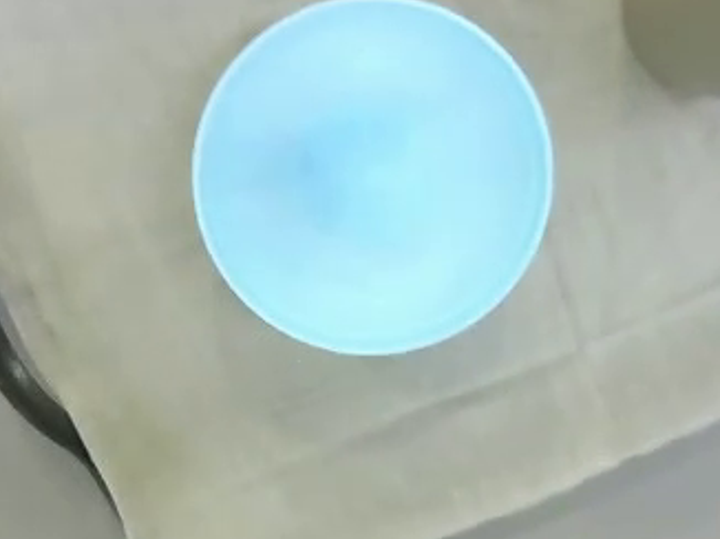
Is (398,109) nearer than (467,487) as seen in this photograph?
Yes

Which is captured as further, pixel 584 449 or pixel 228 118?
pixel 584 449

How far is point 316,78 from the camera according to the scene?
257 mm

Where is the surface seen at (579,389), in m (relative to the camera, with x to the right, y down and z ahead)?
(0.091, 0.049, 0.322)

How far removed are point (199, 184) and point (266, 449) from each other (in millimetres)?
124

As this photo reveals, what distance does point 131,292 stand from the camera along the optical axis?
297 millimetres

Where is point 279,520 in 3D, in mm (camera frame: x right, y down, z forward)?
(-34, 104, 321)

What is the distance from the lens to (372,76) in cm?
26.4

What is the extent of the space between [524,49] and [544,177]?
0.068m

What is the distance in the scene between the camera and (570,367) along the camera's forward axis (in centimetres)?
32.2

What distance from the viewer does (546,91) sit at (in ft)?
0.978

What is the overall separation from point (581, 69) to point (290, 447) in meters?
0.190

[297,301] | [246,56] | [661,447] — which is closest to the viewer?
[246,56]

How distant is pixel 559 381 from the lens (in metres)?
0.322

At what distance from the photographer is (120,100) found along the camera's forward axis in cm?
28.0

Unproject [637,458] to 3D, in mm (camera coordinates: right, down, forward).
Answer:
(129, 86, 350)

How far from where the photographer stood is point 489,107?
26.0cm

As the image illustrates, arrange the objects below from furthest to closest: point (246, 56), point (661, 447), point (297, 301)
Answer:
1. point (661, 447)
2. point (297, 301)
3. point (246, 56)

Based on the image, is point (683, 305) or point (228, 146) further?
point (683, 305)

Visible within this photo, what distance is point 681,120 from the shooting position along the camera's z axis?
0.306 metres

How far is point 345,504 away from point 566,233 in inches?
5.65

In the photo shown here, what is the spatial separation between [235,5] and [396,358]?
150 millimetres

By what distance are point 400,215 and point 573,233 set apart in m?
0.077
